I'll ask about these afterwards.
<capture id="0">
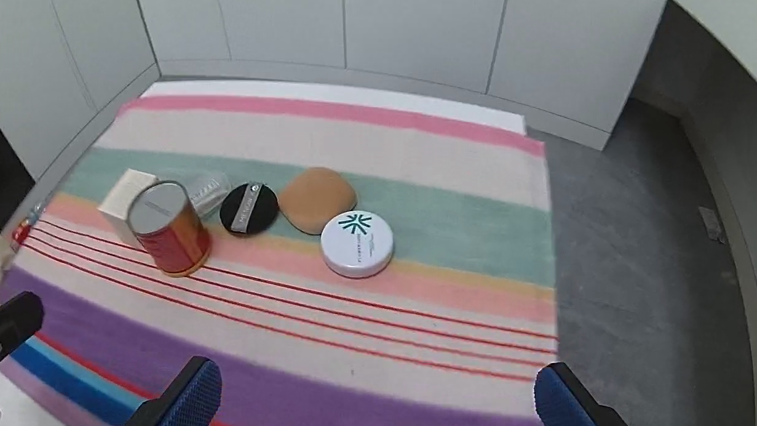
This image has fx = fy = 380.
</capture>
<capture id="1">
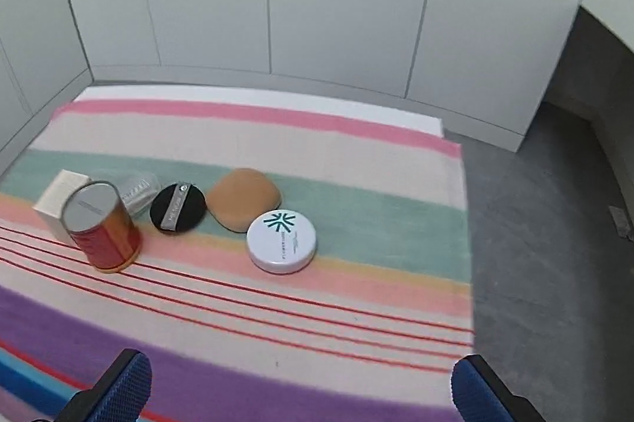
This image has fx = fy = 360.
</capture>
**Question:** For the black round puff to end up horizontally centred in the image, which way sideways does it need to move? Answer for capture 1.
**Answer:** right

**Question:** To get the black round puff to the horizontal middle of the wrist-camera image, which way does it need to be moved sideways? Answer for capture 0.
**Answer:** right

